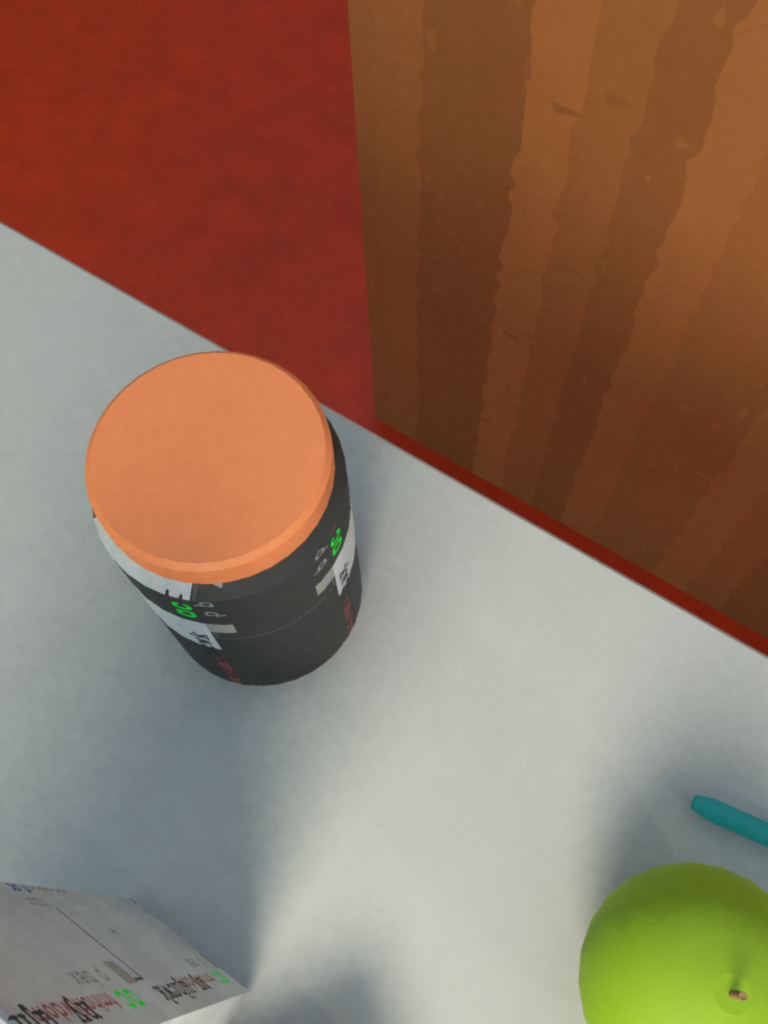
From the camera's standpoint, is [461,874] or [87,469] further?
[461,874]

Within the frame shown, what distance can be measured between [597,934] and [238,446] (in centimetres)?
20.7

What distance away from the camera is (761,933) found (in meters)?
0.304

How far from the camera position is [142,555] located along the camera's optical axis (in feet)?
0.950

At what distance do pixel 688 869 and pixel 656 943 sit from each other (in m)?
0.033

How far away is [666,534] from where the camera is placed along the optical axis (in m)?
1.129

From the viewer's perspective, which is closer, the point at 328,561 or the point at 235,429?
the point at 235,429

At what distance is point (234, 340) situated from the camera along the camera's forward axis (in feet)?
4.588

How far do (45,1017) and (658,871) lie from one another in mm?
224

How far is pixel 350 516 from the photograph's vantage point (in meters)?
0.343

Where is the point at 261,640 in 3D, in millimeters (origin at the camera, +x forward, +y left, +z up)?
(347, 45, -47)

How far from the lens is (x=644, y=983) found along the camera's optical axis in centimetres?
30.1

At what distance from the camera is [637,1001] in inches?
11.83

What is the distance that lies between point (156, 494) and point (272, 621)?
0.065m

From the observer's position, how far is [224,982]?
0.344m

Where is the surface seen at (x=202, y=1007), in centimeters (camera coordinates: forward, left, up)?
(28.2, 5.4, -14.8)
